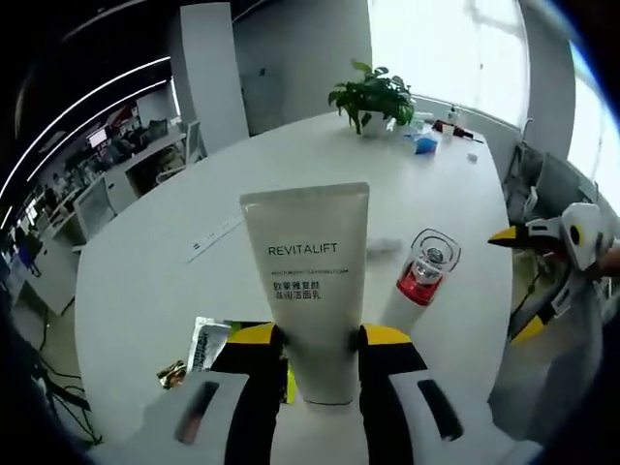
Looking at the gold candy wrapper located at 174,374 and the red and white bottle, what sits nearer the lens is the red and white bottle.
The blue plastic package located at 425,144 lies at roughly 66 cm from the camera.
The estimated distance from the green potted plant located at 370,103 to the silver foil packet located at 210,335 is 88 cm.
